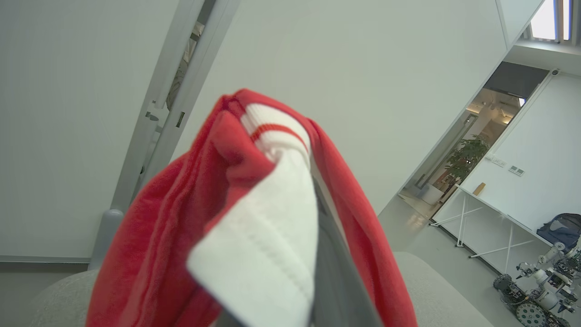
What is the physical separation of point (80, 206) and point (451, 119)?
1.26 meters

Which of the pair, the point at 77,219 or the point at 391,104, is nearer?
the point at 77,219

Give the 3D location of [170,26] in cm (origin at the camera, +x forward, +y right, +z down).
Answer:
(38.4, -21.3, -27.2)

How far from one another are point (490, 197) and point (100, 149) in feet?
12.23

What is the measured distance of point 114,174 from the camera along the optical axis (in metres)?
0.47

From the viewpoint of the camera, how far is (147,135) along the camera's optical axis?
46.1 cm

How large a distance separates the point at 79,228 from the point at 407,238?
8.606 feet

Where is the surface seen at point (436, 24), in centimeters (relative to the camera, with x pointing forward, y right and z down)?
(61.3, 41.4, -44.3)

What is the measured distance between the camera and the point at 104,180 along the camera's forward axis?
46.5cm

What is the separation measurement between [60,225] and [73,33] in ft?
1.30

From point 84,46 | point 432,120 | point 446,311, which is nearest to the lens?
point 84,46

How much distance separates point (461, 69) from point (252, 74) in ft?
2.52

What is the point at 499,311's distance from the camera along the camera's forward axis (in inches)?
72.42

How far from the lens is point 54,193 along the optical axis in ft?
1.42

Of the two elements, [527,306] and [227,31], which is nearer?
[227,31]

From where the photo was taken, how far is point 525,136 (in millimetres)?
2537

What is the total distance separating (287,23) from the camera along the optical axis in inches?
17.99

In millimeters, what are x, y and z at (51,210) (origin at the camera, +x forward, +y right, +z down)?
(444, -505, 64)

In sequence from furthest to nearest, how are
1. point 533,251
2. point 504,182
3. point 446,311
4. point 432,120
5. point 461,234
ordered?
point 461,234 → point 504,182 → point 533,251 → point 432,120 → point 446,311

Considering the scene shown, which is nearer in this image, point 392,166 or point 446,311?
point 446,311

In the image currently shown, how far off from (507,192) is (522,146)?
0.57 meters

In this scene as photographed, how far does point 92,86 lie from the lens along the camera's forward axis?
378 mm

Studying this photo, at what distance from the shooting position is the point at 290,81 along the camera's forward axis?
532mm
